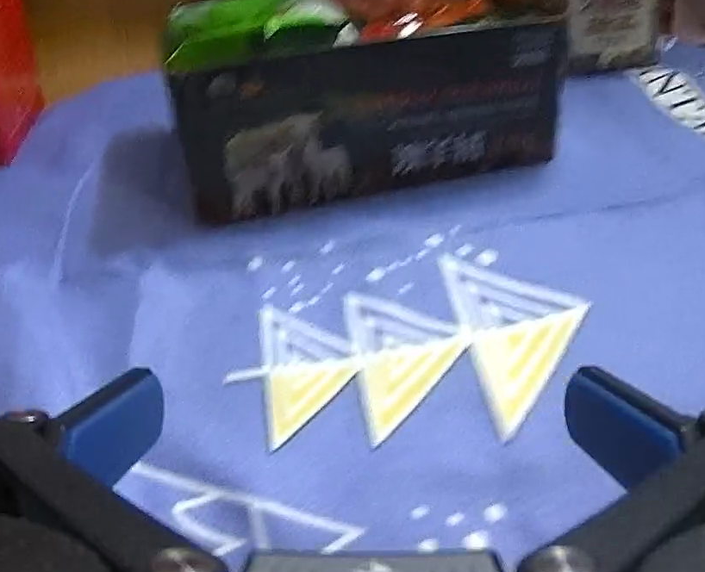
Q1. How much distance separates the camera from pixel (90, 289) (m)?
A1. approx. 0.280 m

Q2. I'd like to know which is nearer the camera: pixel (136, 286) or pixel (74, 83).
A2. pixel (136, 286)

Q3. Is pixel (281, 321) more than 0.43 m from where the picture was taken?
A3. no

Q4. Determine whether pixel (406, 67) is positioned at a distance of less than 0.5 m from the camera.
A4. yes

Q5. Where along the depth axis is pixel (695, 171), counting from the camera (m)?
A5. approx. 0.315 m

